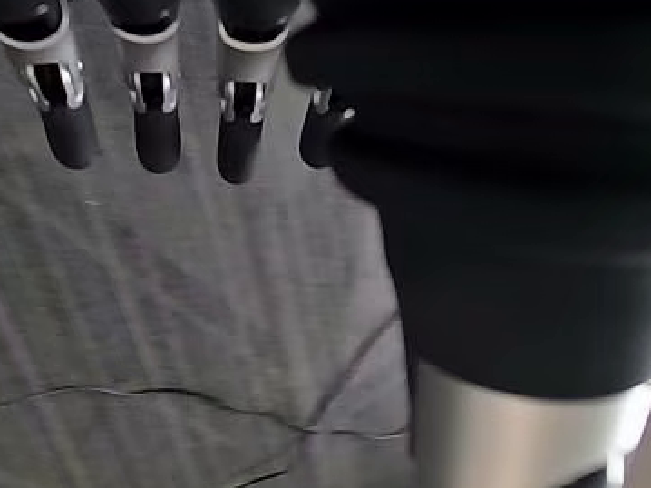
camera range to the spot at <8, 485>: 25.2 in
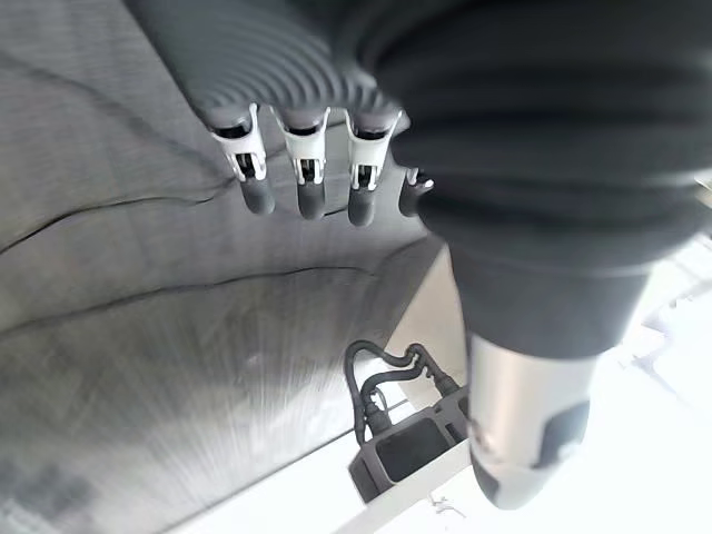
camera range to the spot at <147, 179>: 26.9 in
